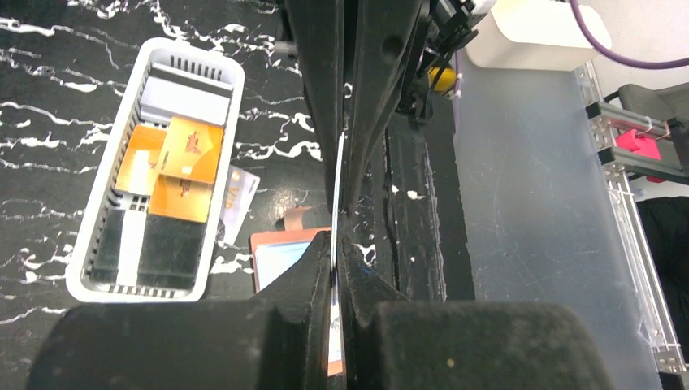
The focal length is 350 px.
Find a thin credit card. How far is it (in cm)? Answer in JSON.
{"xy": [180, 198], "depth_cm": 34.8}
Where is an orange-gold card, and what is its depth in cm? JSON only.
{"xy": [190, 153], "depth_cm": 35.6}
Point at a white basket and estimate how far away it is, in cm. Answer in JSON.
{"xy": [166, 52], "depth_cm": 37.6}
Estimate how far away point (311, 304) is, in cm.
7.5
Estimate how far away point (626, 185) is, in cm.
72.9
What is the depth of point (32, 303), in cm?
29.6
